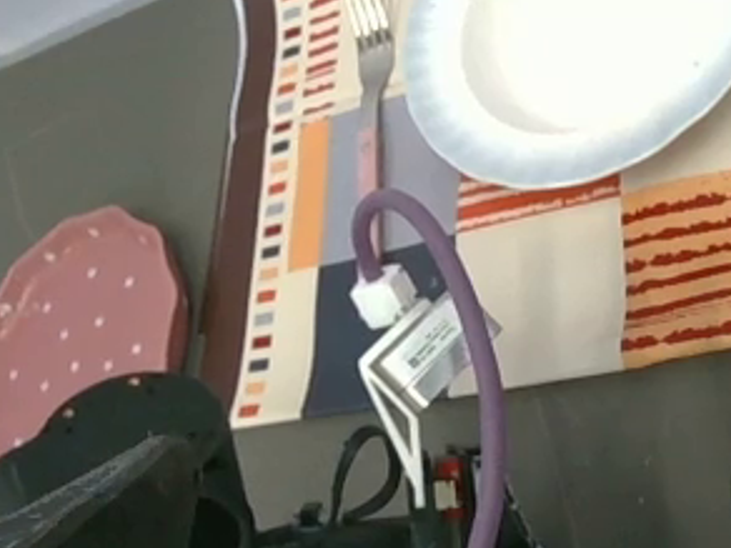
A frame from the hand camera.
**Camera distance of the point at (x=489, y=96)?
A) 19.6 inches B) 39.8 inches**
A) 19.6 inches

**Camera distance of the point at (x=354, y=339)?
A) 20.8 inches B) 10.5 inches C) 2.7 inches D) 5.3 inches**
A) 20.8 inches

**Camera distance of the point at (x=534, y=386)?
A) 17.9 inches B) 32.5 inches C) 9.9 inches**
A) 17.9 inches

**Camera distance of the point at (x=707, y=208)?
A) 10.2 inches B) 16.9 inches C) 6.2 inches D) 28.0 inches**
B) 16.9 inches

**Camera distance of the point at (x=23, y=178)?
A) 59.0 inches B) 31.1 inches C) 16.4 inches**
B) 31.1 inches

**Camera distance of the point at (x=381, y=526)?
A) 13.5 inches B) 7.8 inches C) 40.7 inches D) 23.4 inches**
A) 13.5 inches

